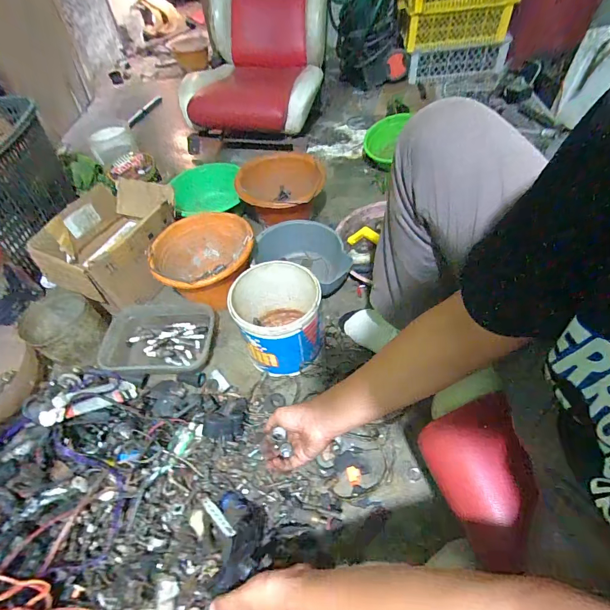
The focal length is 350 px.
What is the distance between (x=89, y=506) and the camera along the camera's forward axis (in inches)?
24.23

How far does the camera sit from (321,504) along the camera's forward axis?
62.9cm

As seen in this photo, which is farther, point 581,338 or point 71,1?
point 71,1

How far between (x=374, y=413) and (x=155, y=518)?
0.442m

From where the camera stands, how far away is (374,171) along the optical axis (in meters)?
1.228

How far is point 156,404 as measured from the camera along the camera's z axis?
72.2cm

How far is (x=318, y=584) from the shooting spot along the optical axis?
0.396 meters

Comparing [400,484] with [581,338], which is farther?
[400,484]

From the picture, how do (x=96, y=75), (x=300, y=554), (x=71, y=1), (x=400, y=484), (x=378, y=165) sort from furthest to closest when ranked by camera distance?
(x=96, y=75) > (x=71, y=1) > (x=378, y=165) > (x=400, y=484) > (x=300, y=554)

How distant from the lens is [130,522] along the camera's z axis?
608 mm

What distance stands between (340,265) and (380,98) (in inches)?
39.53

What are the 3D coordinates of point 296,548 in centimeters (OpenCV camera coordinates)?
(-1.4, 40.0, 58.1)

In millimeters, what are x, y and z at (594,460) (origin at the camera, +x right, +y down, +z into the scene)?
(262, 140, 319)

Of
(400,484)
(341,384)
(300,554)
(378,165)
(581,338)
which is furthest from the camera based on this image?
(378,165)

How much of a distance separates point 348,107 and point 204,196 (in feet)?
2.582

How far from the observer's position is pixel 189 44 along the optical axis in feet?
6.566

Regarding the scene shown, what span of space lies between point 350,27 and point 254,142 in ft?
2.502

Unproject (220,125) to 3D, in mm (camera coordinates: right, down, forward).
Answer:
(-314, -665, 1308)

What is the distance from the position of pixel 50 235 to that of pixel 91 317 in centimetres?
23.8

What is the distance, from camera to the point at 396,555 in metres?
0.576

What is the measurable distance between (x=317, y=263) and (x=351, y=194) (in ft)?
1.028

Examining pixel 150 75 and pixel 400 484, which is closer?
pixel 400 484

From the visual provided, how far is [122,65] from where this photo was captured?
2.032m
